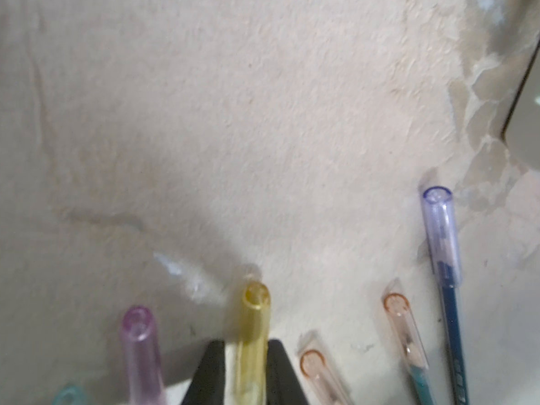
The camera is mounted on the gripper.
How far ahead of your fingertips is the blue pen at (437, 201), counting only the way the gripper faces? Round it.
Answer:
4 cm
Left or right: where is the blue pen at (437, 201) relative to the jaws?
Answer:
right
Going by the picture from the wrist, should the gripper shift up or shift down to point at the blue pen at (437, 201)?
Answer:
up
